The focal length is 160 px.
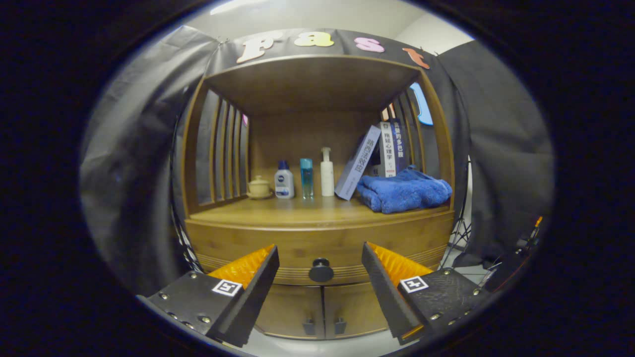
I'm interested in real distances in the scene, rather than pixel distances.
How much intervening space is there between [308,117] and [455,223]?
115.2cm

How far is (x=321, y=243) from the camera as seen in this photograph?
0.775 feet

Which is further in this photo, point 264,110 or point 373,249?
point 264,110

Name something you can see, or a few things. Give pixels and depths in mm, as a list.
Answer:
- beige lidded cup [259,187]: 490 mm
- white pump bottle [327,172]: 538 mm
- deep blue towel [404,191]: 257 mm
- pale lavender book [358,162]: 428 mm
- translucent teal bottle [306,177]: 519 mm
- cabinet [317,243]: 236 mm

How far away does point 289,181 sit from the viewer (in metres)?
0.502

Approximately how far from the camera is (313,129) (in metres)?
0.588

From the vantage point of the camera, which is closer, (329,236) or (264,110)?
(329,236)

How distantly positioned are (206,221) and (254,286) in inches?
9.89

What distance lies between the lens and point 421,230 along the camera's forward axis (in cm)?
24.0

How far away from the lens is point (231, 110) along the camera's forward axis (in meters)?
0.417

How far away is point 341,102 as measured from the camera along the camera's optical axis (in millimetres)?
500

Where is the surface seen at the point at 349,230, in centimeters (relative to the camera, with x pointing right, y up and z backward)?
(4.2, -7.9, -23.6)

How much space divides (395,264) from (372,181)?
24.1cm

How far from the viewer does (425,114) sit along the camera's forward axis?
63.8 centimetres

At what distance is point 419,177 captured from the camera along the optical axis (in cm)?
32.7

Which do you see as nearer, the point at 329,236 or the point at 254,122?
the point at 329,236

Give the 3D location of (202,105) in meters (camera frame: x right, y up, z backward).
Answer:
(-0.284, 0.218, -0.261)

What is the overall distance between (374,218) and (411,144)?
0.287 meters
